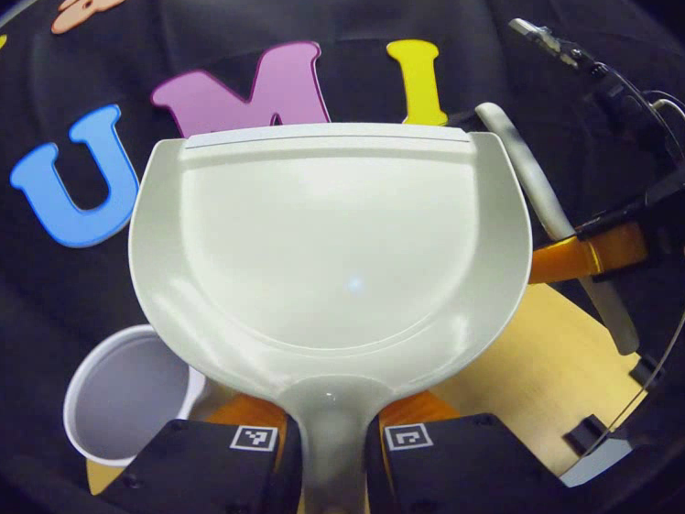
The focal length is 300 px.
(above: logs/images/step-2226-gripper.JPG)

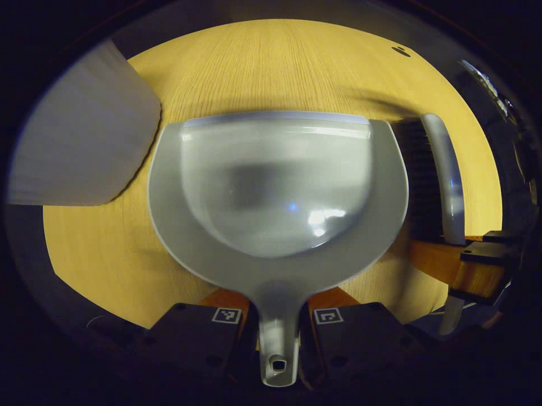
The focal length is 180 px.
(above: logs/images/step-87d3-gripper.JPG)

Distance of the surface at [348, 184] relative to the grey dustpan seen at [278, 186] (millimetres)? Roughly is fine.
54 millimeters
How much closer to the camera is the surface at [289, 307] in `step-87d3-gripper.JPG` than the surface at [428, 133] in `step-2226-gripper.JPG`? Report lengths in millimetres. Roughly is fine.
43 millimeters
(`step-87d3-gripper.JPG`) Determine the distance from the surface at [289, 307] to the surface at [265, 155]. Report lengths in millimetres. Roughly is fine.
116 millimeters
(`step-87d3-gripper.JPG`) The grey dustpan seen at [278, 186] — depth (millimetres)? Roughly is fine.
129 millimeters
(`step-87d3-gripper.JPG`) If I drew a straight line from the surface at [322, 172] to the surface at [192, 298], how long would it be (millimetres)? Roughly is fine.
166 millimeters
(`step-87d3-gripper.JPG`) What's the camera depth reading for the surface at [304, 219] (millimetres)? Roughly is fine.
128 millimeters
